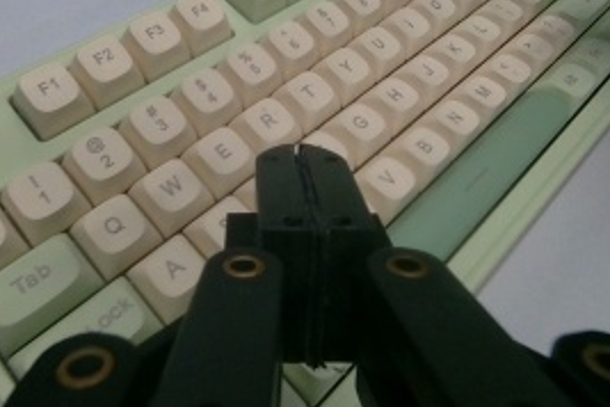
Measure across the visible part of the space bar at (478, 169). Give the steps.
Real span ≈ 1.8 cm
Opposite edges: (463, 153), (504, 195)
Span in pixels = √((504 − 463)² + (195 − 153)²) = 59 px
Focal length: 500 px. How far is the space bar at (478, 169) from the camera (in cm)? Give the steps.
Distance = focal length × real span ÷ span in pixels = 500 × 1.8 ÷ 59 = 15.3 cm
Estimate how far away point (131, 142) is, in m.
0.15
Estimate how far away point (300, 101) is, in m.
0.16
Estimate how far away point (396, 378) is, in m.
0.06
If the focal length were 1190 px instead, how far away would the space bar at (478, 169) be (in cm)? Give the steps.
Distance = focal length × real span ÷ span in pixels = 1190 × 1.8 ÷ 59 = 36.3 cm
